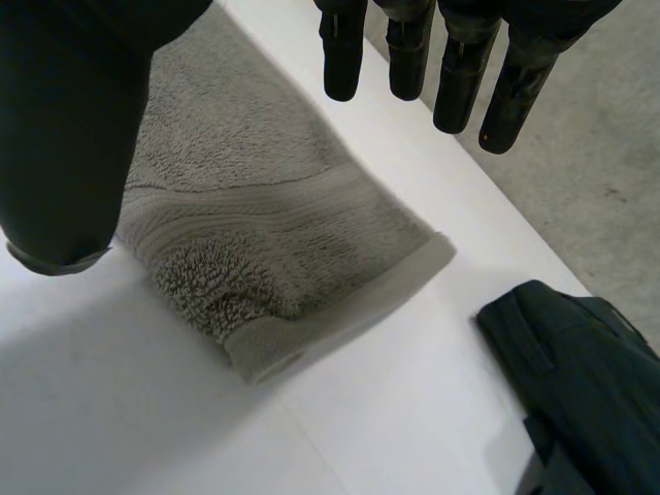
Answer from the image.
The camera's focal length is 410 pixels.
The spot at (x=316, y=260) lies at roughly 22 cm from the camera.
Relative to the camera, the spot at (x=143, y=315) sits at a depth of 16 cm.
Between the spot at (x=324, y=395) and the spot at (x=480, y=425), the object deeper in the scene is the spot at (x=480, y=425).
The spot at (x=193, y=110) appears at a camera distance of 25 cm.
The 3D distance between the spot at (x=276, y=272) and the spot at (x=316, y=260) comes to 3 cm.
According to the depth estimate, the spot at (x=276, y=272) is 20 cm from the camera.
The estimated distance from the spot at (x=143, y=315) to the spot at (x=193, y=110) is 14 cm.
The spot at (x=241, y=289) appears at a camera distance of 18 cm.
